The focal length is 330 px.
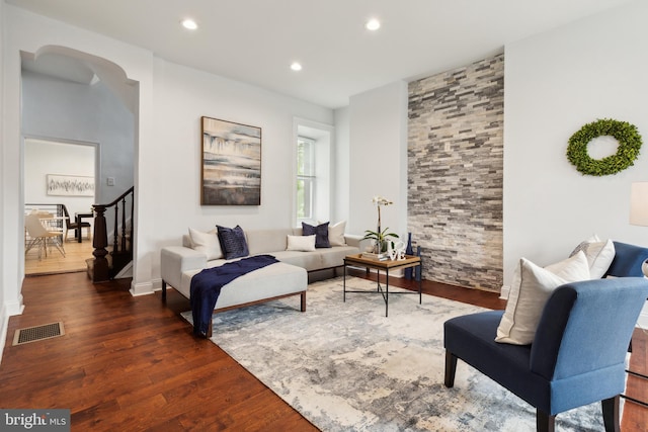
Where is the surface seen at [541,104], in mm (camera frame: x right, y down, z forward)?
(2362, -1211, 3576)

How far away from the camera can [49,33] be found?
3301 mm

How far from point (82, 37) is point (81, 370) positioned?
3.34 metres

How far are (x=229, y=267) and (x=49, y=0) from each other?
2.96m

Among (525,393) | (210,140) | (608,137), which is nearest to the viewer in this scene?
(525,393)

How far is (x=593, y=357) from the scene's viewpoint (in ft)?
4.52

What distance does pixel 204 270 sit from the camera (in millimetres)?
3186

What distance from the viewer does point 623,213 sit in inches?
120

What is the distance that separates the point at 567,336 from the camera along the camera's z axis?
127 centimetres

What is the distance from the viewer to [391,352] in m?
2.43

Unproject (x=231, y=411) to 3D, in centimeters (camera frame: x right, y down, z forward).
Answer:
(-49, 104, 175)

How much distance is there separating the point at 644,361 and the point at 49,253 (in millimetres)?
8845

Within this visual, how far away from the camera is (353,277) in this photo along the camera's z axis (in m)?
4.89

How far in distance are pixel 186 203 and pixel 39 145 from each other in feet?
27.1

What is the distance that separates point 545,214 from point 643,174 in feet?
2.79

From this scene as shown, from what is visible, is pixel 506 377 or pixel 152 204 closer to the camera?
pixel 506 377

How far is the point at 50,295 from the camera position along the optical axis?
374cm

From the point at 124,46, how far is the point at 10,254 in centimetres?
249

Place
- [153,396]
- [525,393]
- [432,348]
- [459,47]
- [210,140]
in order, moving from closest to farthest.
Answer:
[525,393]
[153,396]
[432,348]
[459,47]
[210,140]

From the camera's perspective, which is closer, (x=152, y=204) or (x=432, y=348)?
(x=432, y=348)

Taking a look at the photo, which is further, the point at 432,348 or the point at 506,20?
the point at 506,20

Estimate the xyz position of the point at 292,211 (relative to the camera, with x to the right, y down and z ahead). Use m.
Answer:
(-0.55, -0.07, 5.66)

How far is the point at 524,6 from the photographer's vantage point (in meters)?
3.07
